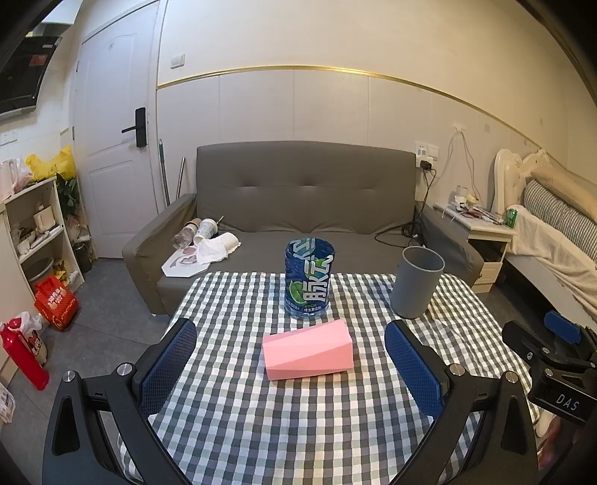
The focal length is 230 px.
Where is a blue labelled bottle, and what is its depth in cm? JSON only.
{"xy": [309, 279], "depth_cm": 30.1}
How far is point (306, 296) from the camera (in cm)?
31.6
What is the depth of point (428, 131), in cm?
100.5
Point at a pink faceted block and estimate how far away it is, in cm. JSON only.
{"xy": [308, 349], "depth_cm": 23.1}
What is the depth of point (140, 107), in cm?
96.1
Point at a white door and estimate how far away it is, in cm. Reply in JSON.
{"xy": [108, 149], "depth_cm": 107.1}
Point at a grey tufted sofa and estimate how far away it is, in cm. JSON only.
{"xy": [306, 194], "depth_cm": 109.4}
